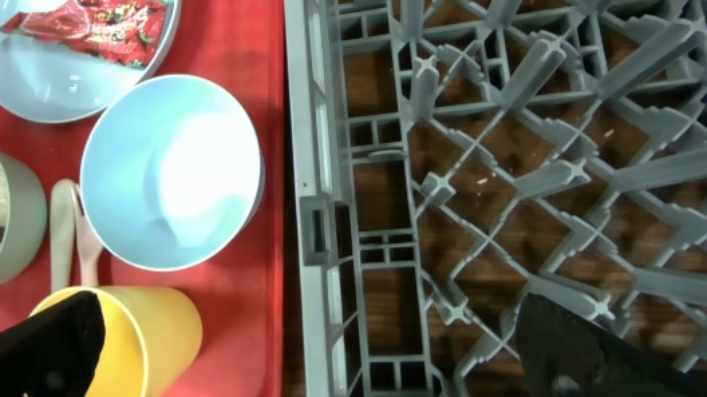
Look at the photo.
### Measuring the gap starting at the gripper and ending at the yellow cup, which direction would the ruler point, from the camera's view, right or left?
left

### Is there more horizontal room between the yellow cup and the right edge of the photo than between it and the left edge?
yes

